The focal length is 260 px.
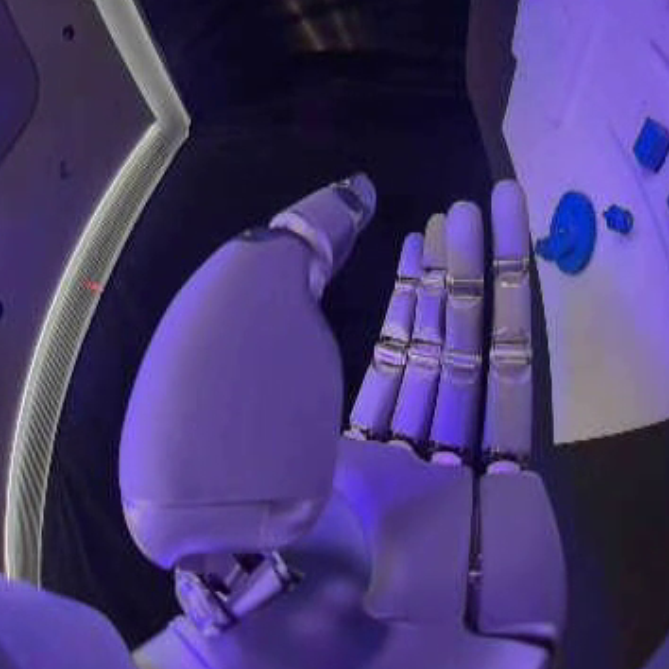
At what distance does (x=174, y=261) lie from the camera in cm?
94.1

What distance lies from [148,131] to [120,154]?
0.224 m

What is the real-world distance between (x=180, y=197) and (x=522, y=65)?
139.2 cm

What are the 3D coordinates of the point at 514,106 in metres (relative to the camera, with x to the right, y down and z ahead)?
(0.260, -0.248, 0.244)

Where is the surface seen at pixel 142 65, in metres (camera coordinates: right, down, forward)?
(-1.214, -1.282, 0.931)

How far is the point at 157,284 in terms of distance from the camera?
93.2 cm

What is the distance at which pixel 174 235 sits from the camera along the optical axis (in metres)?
0.995

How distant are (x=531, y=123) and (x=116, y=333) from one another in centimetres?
145.6

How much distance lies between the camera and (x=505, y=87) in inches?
10.28

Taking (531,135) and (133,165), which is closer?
(531,135)

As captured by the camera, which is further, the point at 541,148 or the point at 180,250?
the point at 180,250

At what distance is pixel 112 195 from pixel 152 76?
0.691 m

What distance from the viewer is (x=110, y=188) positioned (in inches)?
38.77

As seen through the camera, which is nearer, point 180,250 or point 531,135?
point 531,135

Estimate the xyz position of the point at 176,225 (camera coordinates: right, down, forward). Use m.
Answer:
(-0.744, -0.387, 1.012)

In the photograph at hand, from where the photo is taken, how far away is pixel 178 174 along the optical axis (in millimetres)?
1162

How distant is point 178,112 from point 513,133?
1.885 meters

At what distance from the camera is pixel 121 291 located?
0.992 m

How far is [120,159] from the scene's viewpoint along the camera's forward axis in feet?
3.260

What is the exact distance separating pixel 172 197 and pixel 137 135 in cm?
48.1

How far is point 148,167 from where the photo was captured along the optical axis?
115.1 cm
